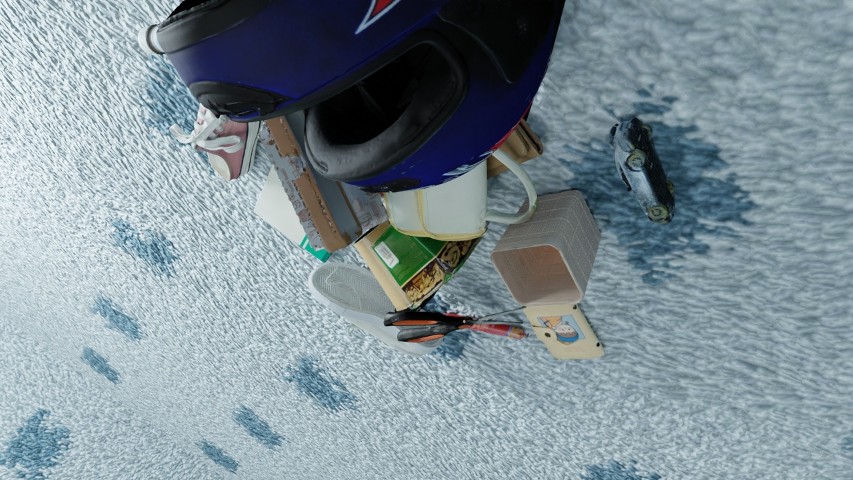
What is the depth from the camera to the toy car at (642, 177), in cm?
63.5
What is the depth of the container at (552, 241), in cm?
72.0
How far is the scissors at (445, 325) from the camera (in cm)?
88.9
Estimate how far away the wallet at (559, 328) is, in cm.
88.1
